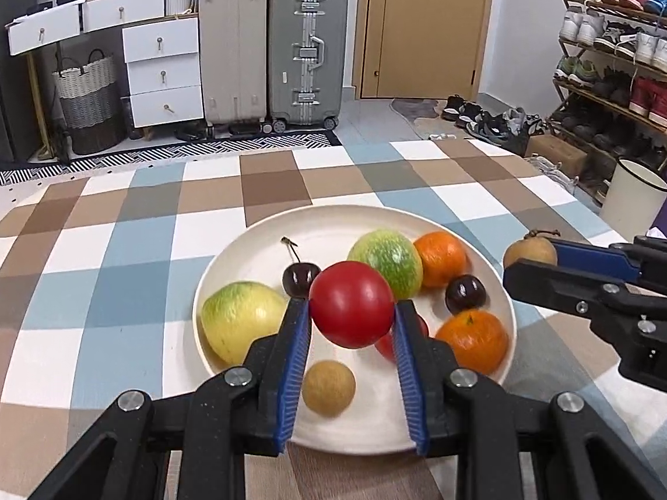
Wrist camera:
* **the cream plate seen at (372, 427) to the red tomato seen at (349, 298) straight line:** 10 centimetres
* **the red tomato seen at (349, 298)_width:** 3 centimetres
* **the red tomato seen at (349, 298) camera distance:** 11 centimetres
